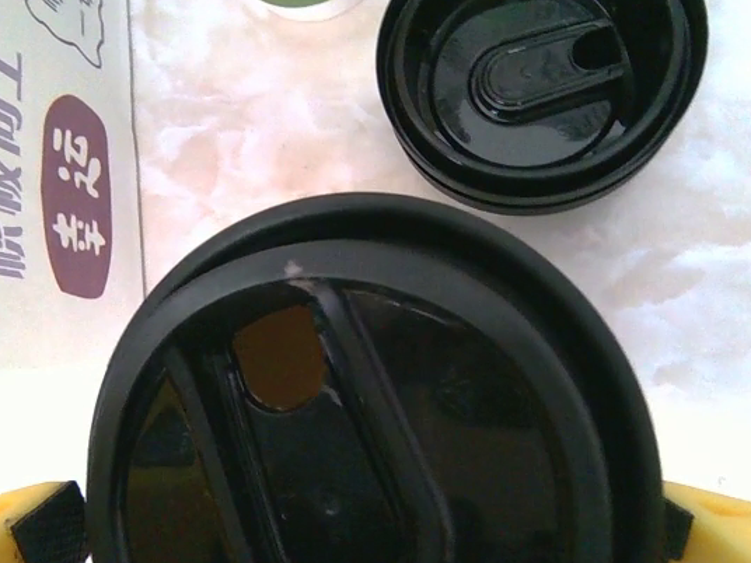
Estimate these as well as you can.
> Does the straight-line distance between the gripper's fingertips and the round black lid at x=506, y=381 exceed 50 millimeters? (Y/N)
N.
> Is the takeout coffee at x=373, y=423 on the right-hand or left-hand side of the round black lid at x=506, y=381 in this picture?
left
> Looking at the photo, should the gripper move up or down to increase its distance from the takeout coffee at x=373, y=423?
down
